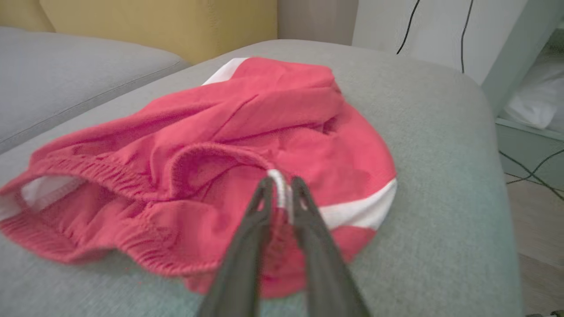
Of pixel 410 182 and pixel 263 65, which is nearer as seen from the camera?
pixel 410 182

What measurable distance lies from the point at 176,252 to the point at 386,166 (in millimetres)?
135

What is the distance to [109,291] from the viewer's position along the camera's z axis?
11.2 cm

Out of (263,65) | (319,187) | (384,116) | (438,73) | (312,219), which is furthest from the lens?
(438,73)

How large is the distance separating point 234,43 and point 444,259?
2.154 feet

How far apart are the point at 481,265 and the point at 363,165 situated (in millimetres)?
103

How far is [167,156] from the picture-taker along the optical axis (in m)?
0.130

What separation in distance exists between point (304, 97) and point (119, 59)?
0.551 meters

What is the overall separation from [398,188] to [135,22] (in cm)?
81.8

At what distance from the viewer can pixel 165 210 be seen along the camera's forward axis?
11.5 centimetres

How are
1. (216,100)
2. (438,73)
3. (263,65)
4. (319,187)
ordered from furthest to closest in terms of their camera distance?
(438,73) > (263,65) > (216,100) > (319,187)

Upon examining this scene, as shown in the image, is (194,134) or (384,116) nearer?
(194,134)

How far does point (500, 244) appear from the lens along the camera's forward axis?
0.150 m

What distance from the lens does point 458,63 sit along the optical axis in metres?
0.763

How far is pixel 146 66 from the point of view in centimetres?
48.5

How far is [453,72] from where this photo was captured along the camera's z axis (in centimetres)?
39.2

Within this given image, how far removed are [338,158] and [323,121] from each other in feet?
0.119

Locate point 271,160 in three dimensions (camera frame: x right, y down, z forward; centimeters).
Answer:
(-0.7, -0.5, 13.6)

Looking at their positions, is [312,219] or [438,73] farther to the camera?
[438,73]

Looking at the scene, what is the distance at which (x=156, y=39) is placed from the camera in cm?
60.6

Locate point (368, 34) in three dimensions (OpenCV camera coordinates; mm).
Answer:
(346, -539, 850)

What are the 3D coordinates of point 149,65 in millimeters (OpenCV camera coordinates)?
(-310, -239, 491)

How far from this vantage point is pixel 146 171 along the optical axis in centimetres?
13.4
